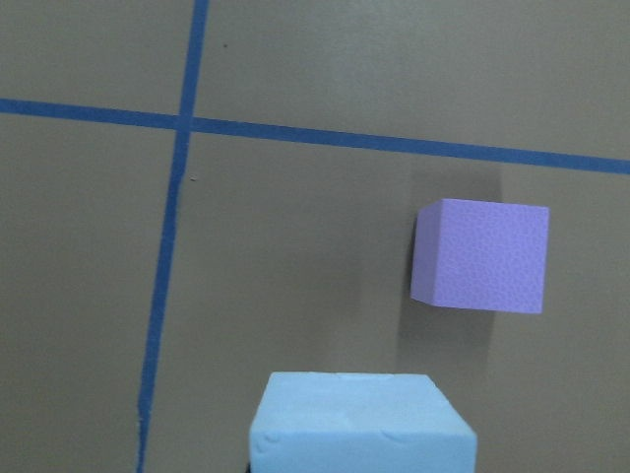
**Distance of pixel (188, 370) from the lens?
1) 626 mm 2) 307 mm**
2

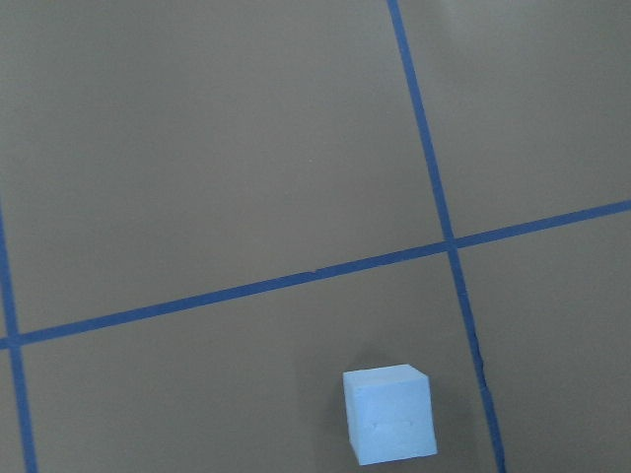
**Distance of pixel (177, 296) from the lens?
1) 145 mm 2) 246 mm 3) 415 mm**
3

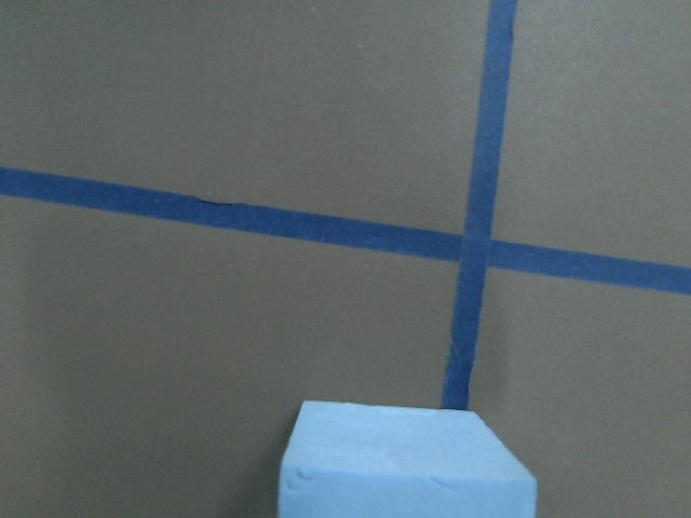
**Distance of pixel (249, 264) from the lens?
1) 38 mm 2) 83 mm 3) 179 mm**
3

